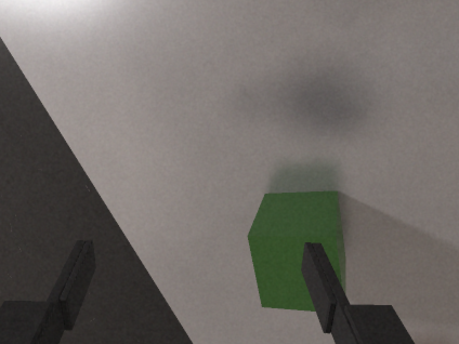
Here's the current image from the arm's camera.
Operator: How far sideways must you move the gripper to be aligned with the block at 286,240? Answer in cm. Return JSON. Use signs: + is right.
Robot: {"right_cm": 4.4}
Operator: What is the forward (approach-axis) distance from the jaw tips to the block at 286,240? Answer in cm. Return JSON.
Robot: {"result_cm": 3.6}
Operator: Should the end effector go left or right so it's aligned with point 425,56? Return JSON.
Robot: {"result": "right"}
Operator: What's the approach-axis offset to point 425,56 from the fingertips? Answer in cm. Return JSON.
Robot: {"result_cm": 6.6}
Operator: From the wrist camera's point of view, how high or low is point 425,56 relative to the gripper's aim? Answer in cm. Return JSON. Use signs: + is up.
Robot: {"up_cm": 6.7}
